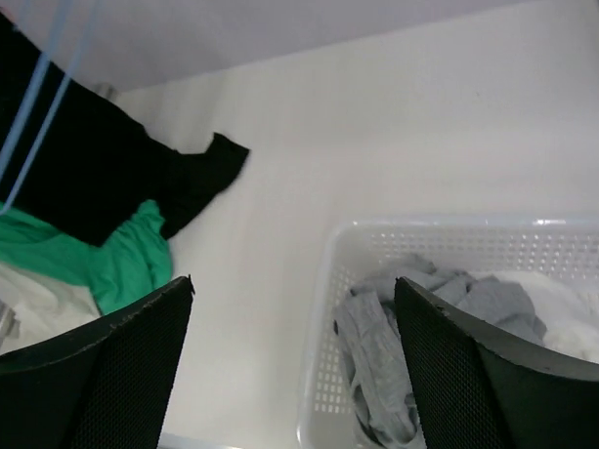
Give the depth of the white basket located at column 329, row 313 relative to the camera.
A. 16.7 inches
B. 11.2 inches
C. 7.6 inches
A
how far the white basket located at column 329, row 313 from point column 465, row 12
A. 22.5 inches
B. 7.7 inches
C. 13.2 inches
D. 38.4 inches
A
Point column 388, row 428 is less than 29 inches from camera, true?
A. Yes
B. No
A
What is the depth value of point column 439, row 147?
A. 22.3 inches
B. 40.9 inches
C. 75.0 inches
A
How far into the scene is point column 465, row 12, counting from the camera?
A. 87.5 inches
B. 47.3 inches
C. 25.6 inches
C
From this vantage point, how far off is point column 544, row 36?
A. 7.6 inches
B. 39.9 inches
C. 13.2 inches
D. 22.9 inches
D
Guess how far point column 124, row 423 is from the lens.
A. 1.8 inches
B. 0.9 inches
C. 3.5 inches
C
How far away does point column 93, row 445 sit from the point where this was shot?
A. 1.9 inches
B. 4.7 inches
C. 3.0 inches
C
